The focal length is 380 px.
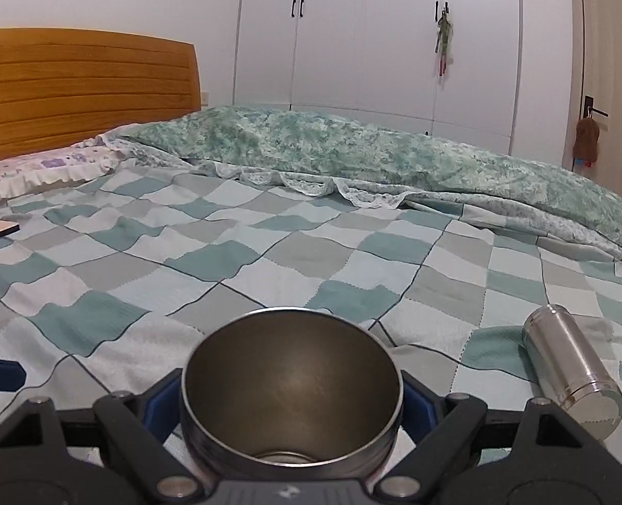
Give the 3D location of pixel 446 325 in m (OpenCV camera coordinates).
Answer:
(0.147, 0.076, 0.386)

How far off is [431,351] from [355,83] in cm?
199.9

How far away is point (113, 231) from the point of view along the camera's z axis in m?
0.570

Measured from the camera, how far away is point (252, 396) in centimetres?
14.5

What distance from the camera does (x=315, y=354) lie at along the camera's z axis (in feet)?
0.479

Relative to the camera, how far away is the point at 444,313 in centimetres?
41.3

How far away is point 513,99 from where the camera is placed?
168.2 cm

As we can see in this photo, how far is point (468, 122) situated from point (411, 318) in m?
1.792

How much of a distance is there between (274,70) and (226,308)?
2190 millimetres

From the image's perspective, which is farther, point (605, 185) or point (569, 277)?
point (605, 185)

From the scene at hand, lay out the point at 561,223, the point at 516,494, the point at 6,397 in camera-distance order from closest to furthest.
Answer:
1. the point at 516,494
2. the point at 6,397
3. the point at 561,223

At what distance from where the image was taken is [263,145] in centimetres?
107.7

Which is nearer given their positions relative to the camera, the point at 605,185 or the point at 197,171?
the point at 197,171

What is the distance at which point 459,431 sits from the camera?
0.072 m

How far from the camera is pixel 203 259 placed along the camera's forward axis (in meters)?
0.492

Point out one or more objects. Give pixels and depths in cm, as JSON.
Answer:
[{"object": "steel flask", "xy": [569, 371], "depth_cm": 24.7}]

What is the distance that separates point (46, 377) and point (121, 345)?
7.3 cm

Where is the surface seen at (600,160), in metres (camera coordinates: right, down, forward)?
(1.551, -0.529, 1.551)
